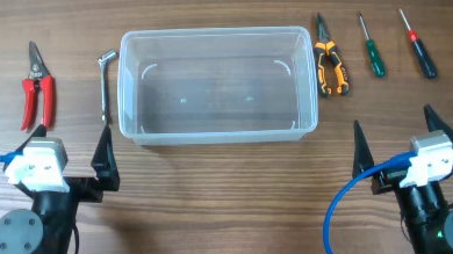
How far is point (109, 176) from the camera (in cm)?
69.8
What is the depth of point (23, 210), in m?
0.595
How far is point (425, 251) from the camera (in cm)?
65.7
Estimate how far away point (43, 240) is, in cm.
58.9
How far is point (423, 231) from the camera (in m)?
0.662
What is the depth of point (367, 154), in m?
0.698
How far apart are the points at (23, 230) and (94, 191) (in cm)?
12.9
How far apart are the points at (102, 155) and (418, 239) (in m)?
0.416
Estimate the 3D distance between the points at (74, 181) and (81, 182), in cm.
1.0
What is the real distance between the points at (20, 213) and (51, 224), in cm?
7.4
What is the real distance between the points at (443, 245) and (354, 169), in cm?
16.5
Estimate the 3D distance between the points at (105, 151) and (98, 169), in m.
0.026
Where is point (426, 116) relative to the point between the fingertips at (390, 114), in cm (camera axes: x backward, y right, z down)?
0.3, 5.0, 0.3
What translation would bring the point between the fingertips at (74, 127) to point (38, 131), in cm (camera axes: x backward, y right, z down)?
0.5, -5.0, 0.6
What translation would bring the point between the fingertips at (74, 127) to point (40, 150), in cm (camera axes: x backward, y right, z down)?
-0.2, -5.0, 3.3
